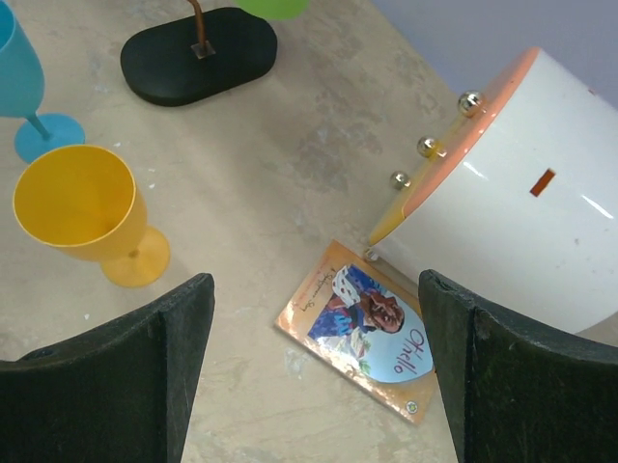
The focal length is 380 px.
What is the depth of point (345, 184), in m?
0.52
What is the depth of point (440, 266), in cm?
33.6
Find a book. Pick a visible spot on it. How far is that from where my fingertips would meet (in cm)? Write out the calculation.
Where the fingertips would meet: at (312, 276), depth ≈ 15.0 cm
Book: at (349, 313), depth ≈ 45.2 cm
Forward = object depth − fingertip depth = 45.2 − 15.0 = 30.2 cm
Right of the fingertips ≈ 4.1 cm
Down from the fingertips ≈ 7.5 cm
Total distance = √(forward² + right² + down²) = √(30.2² + 4.1² + 7.5²) = 31.4 cm
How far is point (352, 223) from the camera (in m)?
0.50
